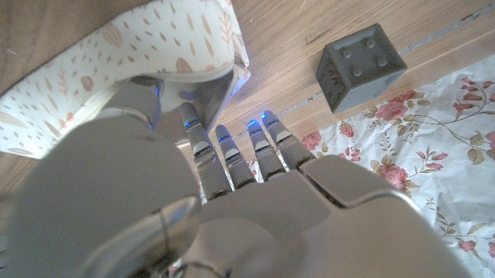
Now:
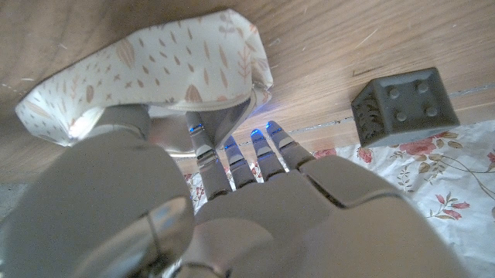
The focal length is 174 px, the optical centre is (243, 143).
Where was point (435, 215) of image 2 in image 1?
[419, 171]
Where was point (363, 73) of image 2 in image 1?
[315, 40]
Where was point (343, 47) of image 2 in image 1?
[287, 13]
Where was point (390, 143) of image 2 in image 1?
[355, 102]
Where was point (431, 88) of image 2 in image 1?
[377, 42]
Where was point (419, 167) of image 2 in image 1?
[397, 130]
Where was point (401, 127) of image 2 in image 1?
[358, 81]
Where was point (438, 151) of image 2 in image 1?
[410, 112]
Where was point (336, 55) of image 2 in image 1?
[284, 23]
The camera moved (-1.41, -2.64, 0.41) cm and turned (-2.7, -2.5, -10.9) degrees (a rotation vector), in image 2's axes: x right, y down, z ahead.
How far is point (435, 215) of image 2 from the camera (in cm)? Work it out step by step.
Same point in image 1: (419, 171)
Lens distortion: small, but non-square pixels can throw off triangulation
Depth by eye ≈ 37.0 cm
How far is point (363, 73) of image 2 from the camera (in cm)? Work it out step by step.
Same point in image 1: (315, 40)
Lens distortion: small, but non-square pixels can throw off triangulation
Depth by eye ≈ 15.6 cm
